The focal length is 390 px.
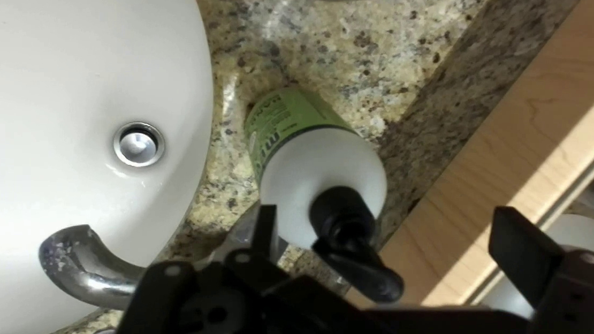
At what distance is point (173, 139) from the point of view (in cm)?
34.0

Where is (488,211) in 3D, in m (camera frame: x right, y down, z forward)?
(0.103, 0.024, 0.207)

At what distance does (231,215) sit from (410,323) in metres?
0.251

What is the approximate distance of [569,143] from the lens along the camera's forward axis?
189mm

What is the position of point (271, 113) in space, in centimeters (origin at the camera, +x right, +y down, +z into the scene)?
(-1.6, -3.3, 24.5)

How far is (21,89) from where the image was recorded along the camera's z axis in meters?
0.309

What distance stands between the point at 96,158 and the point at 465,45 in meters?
0.310

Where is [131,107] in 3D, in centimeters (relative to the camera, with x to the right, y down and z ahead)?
(-13.5, -4.9, 32.9)

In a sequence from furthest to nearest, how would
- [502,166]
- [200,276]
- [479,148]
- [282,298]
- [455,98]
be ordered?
[455,98] → [479,148] → [502,166] → [200,276] → [282,298]

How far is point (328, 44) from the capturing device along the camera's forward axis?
28.2cm

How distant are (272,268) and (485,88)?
210 mm

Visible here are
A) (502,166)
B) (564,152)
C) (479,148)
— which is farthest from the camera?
(479,148)

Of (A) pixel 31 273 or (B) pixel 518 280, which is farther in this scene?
(A) pixel 31 273

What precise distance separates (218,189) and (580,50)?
0.835 feet

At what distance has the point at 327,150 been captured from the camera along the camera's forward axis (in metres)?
0.191

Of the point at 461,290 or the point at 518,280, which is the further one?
the point at 461,290

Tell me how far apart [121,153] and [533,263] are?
314 millimetres

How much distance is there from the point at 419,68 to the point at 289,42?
10.5cm

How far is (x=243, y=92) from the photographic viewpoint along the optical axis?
286 millimetres

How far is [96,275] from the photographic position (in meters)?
0.242

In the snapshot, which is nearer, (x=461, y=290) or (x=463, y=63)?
(x=461, y=290)

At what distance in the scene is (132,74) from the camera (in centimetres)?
32.1

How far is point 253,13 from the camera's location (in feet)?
0.865
